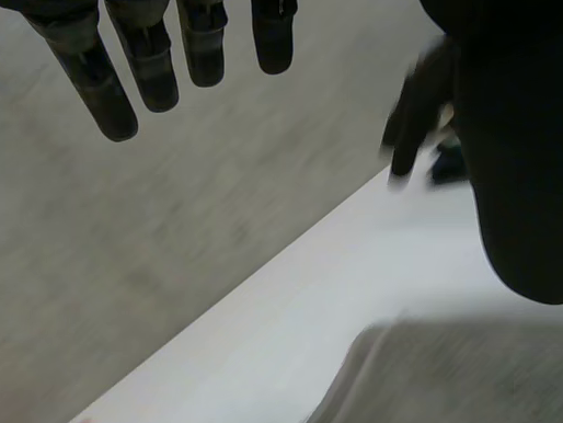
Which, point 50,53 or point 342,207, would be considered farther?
point 342,207

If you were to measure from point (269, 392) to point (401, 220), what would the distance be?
332mm

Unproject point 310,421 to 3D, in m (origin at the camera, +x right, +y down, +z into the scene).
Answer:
(0.024, 0.170, 0.339)

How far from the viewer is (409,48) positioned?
1.024m

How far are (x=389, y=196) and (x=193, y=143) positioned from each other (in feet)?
1.140

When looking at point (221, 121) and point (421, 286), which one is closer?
point (421, 286)

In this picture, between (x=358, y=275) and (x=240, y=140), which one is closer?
(x=358, y=275)

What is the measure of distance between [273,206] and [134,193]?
248 millimetres

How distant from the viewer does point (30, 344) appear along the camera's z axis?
0.566m

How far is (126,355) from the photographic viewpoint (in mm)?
631

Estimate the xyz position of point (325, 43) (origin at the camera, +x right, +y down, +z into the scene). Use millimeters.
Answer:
(90, -340, 883)

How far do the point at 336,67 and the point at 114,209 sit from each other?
0.532 metres

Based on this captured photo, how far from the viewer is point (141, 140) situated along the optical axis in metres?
0.667

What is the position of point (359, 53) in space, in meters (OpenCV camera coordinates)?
(0.168, -0.339, 0.934)

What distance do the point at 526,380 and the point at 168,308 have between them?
521 millimetres

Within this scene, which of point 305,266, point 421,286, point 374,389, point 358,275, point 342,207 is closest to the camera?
point 374,389

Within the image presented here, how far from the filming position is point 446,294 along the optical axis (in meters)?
0.412

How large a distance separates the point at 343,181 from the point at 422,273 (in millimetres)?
436

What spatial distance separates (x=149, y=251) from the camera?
26.04 inches

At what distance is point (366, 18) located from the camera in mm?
953

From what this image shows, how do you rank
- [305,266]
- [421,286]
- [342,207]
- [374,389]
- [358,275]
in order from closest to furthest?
[374,389] < [421,286] < [358,275] < [305,266] < [342,207]

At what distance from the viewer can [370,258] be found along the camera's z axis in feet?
1.862

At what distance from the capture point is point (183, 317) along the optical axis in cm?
68.3
